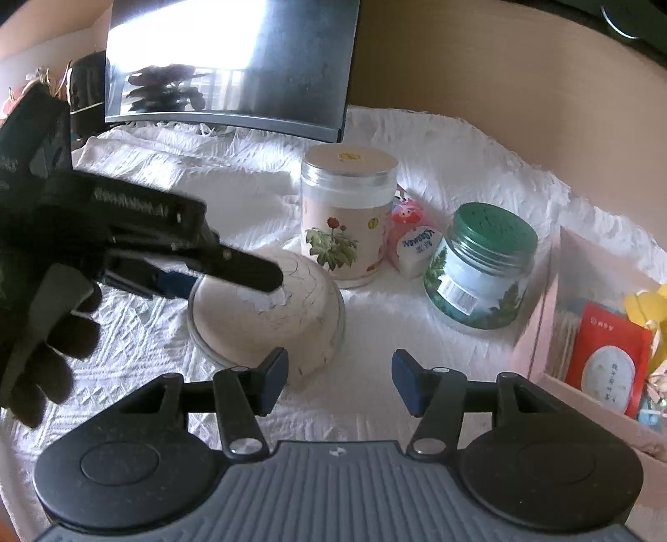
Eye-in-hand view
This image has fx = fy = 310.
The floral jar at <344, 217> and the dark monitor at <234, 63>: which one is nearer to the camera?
That would be the floral jar.
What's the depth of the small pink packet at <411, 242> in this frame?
Looks like 269 millimetres.
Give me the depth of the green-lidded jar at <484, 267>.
188 millimetres, roughly.
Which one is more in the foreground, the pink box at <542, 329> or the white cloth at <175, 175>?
The pink box sits closer.
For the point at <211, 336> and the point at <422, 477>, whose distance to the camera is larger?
The point at <211, 336> lies farther out.
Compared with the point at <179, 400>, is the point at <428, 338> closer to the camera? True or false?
false
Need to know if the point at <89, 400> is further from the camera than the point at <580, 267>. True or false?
false
